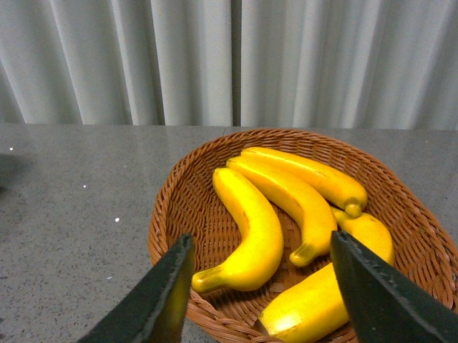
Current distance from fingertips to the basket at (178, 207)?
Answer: I'd put it at 21.6 centimeters.
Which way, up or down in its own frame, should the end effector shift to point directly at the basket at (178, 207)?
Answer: Go down.
